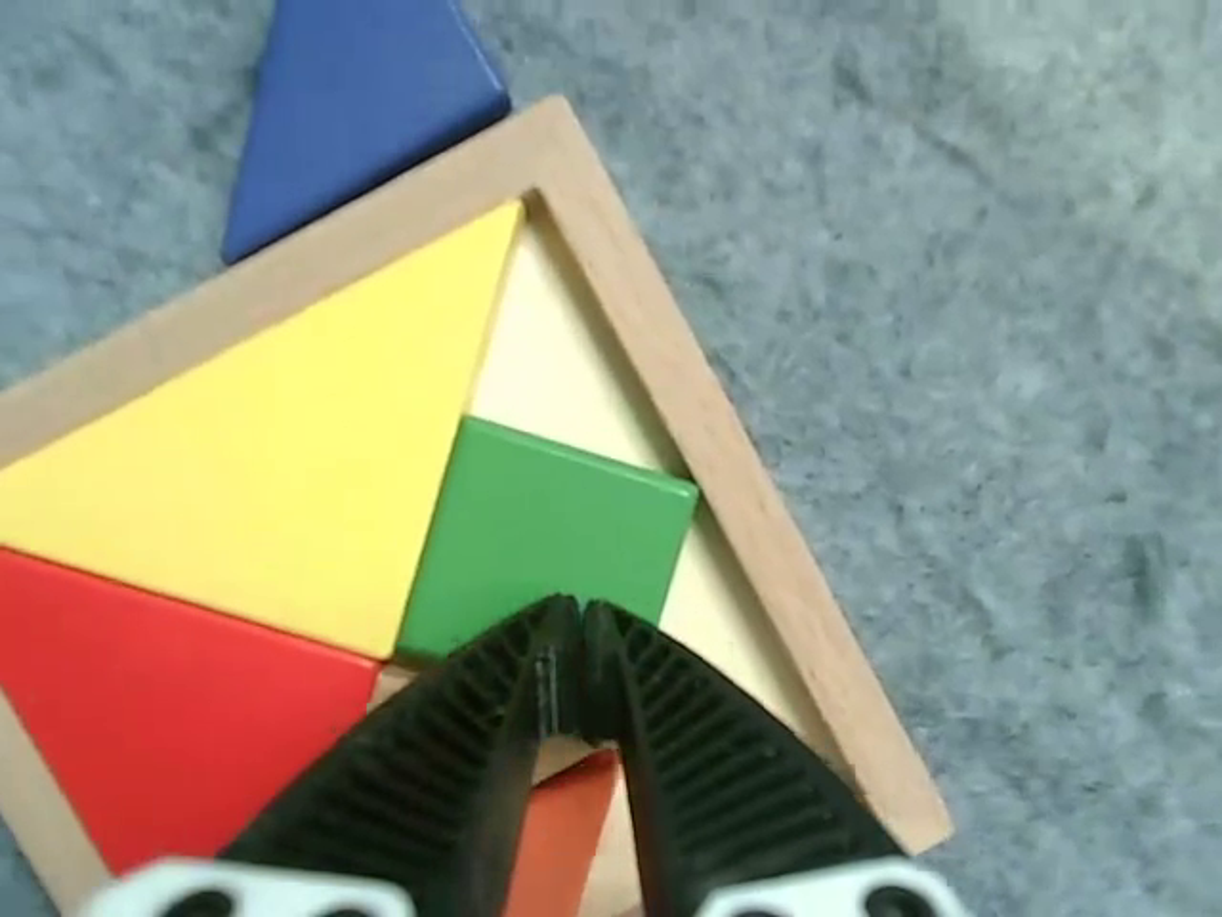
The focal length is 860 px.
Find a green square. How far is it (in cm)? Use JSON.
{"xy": [545, 535], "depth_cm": 12.3}
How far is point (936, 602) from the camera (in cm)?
13.4
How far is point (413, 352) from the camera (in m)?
0.12
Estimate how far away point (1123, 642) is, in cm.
13.5
